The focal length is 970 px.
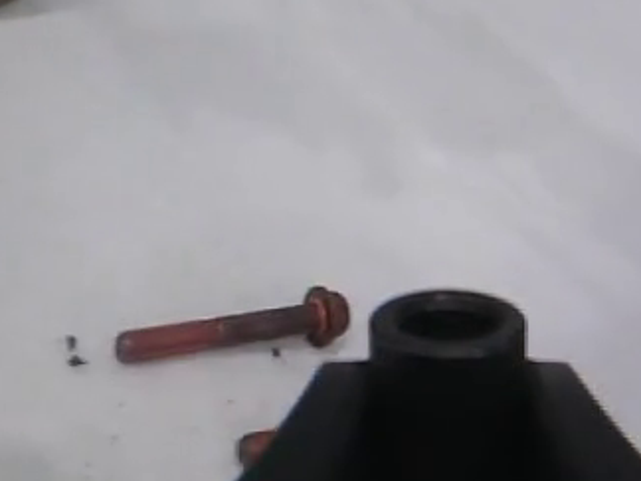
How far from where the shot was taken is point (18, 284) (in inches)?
11.55

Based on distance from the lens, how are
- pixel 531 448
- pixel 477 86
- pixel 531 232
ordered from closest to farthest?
pixel 531 448 → pixel 531 232 → pixel 477 86

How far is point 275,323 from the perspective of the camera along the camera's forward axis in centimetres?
31.2

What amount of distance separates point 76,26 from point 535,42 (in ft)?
0.919

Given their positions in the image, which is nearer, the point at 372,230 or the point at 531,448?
the point at 531,448

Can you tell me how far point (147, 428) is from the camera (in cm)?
27.6

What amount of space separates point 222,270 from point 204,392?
1.99 inches

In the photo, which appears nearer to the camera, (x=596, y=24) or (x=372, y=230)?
(x=372, y=230)

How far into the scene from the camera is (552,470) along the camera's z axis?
0.091 metres

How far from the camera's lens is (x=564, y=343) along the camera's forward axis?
0.373 metres

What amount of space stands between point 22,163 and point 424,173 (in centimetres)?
16.5

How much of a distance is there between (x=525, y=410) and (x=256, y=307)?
223 mm

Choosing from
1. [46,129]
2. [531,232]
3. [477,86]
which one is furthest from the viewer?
[477,86]

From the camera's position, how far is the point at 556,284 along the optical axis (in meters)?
0.398

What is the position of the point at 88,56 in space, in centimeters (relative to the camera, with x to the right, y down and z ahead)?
(-8.7, -7.0, 37.9)

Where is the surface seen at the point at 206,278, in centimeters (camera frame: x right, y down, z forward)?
(-3.6, 1.2, 32.3)

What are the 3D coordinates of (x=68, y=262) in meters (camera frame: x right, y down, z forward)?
(-0.075, 0.006, 0.306)

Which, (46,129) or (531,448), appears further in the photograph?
(46,129)

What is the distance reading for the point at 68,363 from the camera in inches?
11.07

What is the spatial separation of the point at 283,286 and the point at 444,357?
23.6 cm

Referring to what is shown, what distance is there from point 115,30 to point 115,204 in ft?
0.327

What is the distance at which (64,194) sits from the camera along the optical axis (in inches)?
12.77

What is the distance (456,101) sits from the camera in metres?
0.472
